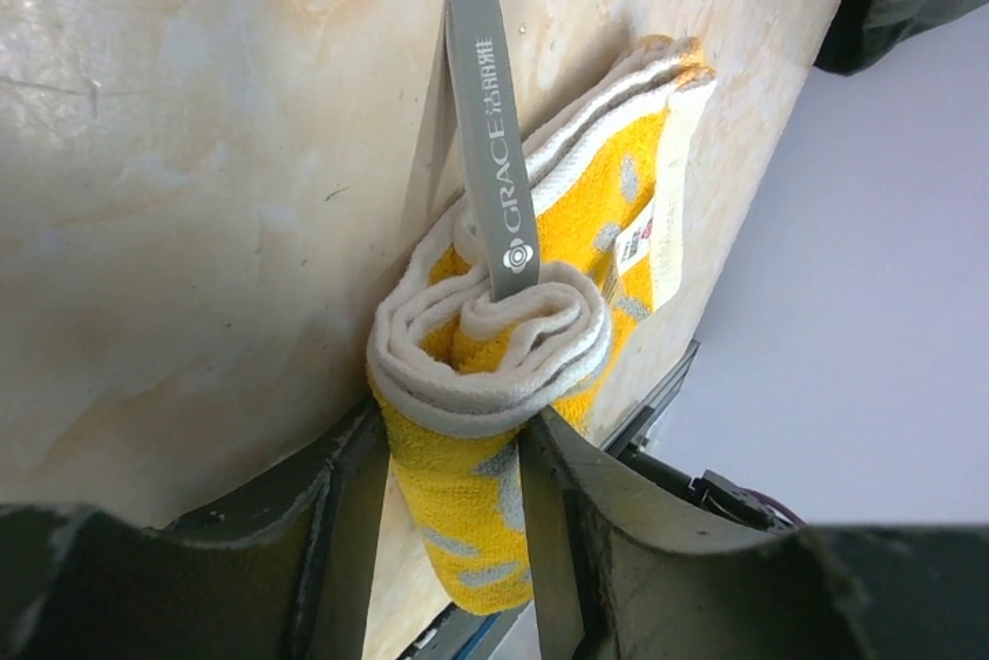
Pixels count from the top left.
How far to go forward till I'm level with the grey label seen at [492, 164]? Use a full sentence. Along the tool axis, the grey label seen at [492, 164] sits beyond the tool tip by 2.2 centimeters.
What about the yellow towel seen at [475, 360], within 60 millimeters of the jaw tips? yes
